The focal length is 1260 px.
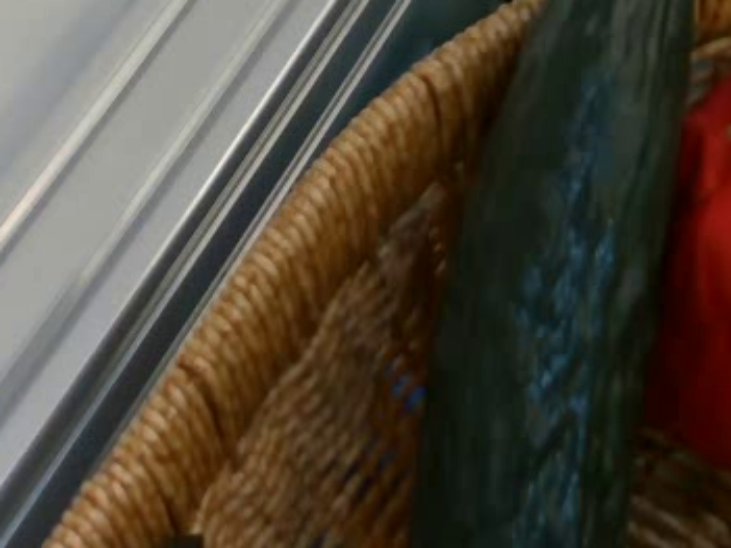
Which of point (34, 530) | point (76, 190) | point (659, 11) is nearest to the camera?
point (659, 11)

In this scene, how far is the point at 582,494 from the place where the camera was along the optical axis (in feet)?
0.64

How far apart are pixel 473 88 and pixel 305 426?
7.0 centimetres

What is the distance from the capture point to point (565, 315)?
0.20m

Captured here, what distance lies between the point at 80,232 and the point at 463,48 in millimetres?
160

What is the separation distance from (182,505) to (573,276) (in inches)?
2.91

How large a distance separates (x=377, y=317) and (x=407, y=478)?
35 mm

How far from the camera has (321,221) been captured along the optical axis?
8.82 inches

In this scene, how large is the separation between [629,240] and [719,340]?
2.4 cm

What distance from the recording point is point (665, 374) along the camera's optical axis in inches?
8.88

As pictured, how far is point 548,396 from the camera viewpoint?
20.0cm

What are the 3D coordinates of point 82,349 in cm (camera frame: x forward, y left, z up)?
(33.7, 7.7, -2.0)

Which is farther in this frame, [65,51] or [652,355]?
[65,51]

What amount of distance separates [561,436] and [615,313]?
0.071 feet

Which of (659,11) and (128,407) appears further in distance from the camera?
(128,407)

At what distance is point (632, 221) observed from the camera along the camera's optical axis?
208 mm

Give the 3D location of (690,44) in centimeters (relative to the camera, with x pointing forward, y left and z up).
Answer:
(22.3, -5.4, 3.8)

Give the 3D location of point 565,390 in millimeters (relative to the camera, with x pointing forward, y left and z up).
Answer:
(200, -31, -18)

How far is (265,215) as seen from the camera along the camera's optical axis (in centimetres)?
39.5

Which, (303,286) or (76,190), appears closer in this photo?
(303,286)

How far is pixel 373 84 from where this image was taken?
1.456ft

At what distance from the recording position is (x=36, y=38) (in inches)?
16.18

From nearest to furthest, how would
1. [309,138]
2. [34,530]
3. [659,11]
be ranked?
[659,11] → [34,530] → [309,138]
